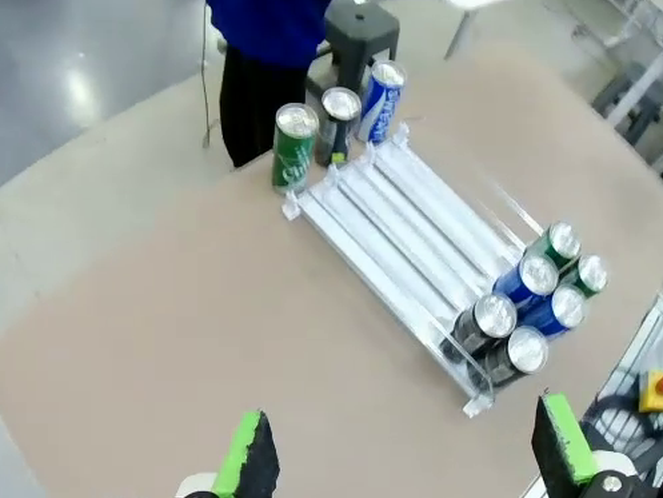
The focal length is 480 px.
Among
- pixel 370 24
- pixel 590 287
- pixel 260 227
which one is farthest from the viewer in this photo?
pixel 370 24

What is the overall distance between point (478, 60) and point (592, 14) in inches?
118.64

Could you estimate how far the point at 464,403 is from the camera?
1.938ft

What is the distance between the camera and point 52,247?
4.909 ft

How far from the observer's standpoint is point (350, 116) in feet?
2.052

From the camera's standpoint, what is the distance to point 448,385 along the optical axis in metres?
0.599

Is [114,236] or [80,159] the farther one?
[80,159]

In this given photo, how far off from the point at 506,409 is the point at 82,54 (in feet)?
7.322

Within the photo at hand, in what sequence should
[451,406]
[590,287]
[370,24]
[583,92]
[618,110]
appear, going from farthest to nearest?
[583,92]
[618,110]
[370,24]
[451,406]
[590,287]

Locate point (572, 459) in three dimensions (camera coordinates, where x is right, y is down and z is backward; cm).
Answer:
(5.7, 5.0, -9.7)

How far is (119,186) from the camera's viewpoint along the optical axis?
164.8 centimetres

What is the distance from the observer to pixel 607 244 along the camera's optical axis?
29.97 inches

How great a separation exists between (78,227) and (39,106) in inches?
26.87

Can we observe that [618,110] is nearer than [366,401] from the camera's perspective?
No

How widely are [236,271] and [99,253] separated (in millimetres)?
1115

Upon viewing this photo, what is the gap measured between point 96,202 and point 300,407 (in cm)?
136.9

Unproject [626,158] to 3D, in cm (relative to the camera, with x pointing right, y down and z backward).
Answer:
(62.0, -20.2, -88.4)

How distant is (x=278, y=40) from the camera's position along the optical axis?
951mm

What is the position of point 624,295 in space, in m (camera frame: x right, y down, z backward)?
(0.500, 0.074, -0.719)

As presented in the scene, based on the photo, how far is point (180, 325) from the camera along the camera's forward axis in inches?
22.81

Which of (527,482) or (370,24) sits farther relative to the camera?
(370,24)

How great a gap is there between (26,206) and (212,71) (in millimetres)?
960

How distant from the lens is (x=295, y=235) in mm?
660
